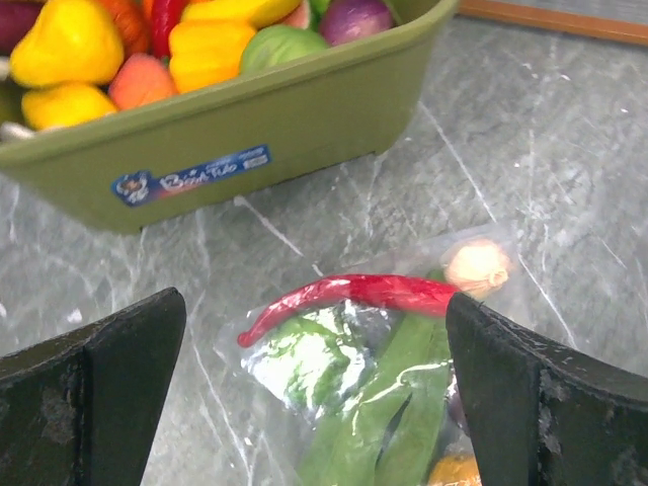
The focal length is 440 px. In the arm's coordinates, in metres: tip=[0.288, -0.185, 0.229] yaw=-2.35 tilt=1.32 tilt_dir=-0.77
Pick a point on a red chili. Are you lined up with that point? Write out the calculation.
Red chili: at (413, 294)
Going straight down, the gripper lands at: (332, 371)
Error right in the picture ≈ 0.056 m
Error up in the picture ≈ 0.050 m
Picture right, in the arm's axes = (cos(yaw), sin(yaw)) = (cos(-2.35), sin(-2.35)) = (-0.703, -0.711)
Picture up, in the arm's axes = (-sin(yaw), cos(yaw)) = (0.711, -0.703)
Move = error right × picture right + error up × picture up = 0.056 × (-0.703, -0.711) + 0.050 × (0.711, -0.703) = (-0.004, -0.075) m
New position = tip + move = (0.288, -0.185) + (-0.004, -0.075) = (0.284, -0.260) m
Length of the move = √((-0.004)² + (-0.075)²) = 0.075 m
Lined up (within 0.02 m)? 0.075 ≥ 0.02, so no
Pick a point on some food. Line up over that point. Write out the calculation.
Food: at (357, 19)
Going straight down, the gripper lands at: (332, 371)
Error right in the picture ≈ 0.022 m
Error up in the picture ≈ 0.295 m
Picture right, in the arm's axes = (cos(yaw), sin(yaw)) = (cos(-2.35), sin(-2.35)) = (-0.703, -0.711)
Picture up, in the arm's axes = (-sin(yaw), cos(yaw)) = (0.711, -0.703)
Move = error right × picture right + error up × picture up = 0.022 × (-0.703, -0.711) + 0.295 × (0.711, -0.703) = (0.194, -0.223) m
New position = tip + move = (0.288, -0.185) + (0.194, -0.223) = (0.482, -0.408) m
Length of the move = √(0.194² + (-0.223)²) = 0.296 m
Lined up already (within 0.02 m)? 0.296 ≥ 0.02, so no
